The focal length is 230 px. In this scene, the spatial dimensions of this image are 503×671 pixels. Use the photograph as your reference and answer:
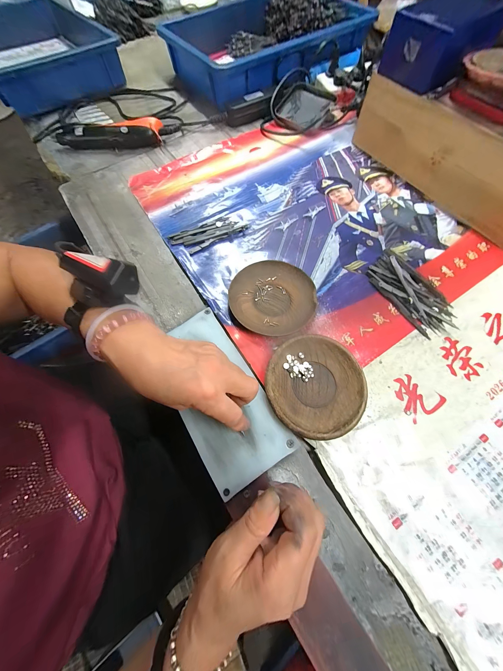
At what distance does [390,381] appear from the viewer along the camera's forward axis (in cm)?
27.2

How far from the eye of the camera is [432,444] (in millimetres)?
244

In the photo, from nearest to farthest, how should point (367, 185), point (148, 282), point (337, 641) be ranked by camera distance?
point (337, 641) < point (148, 282) < point (367, 185)

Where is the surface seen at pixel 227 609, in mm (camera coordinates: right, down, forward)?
(-17, 190, 158)

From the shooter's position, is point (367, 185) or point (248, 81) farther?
point (248, 81)

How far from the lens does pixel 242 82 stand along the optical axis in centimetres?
48.3

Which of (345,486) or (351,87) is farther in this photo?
(351,87)

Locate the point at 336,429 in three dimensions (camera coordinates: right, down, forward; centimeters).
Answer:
(8.9, 9.8, 23.8)

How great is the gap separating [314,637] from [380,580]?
2.82 inches

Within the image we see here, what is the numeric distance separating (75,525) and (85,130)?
65.4 cm

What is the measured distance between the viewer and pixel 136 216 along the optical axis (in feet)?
1.296

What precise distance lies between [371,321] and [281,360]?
0.138 meters

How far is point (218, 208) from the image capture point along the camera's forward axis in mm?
395

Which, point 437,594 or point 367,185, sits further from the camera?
point 367,185

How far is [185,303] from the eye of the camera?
0.321 metres

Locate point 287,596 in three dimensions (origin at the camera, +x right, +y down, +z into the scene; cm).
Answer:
(2.3, 16.7, 14.6)

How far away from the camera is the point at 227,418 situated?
0.209 metres

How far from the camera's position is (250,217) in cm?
38.0

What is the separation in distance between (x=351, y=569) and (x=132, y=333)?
0.295 meters

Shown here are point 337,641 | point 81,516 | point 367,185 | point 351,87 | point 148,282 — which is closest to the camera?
point 337,641

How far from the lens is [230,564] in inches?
6.45

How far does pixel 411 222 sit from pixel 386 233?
4.9 cm

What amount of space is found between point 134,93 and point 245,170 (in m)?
0.402
